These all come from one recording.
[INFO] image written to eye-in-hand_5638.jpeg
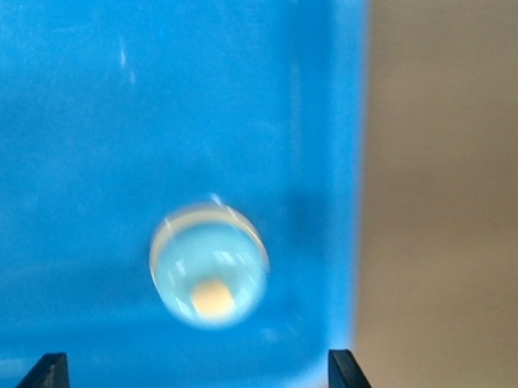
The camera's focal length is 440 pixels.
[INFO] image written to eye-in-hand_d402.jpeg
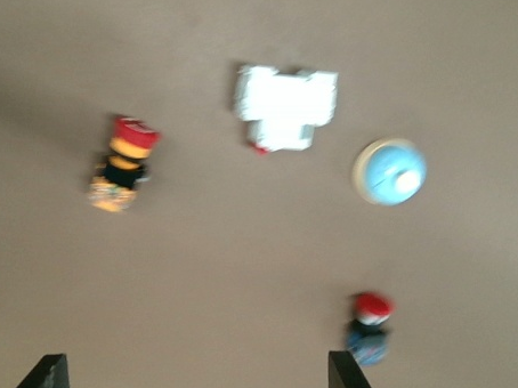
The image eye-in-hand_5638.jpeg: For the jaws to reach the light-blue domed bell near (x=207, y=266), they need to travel 0in right, 1in up and 2in forward.
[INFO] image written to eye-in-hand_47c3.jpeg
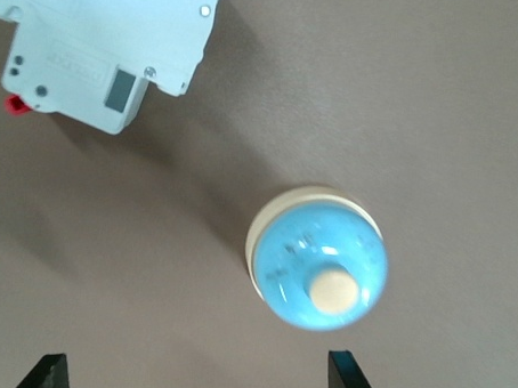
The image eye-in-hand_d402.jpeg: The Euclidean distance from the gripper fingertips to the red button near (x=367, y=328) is 15in.
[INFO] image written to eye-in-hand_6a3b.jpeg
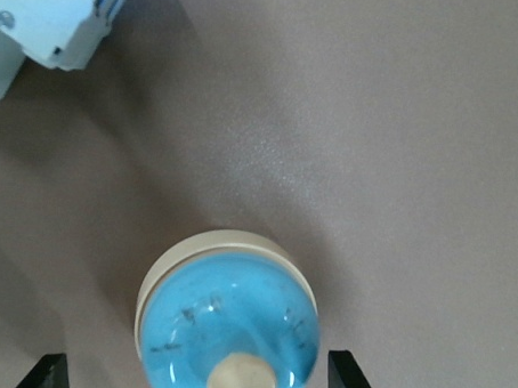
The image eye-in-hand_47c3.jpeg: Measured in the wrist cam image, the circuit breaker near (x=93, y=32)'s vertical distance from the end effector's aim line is 5in up.
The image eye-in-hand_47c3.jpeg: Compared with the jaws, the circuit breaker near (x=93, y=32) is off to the left.
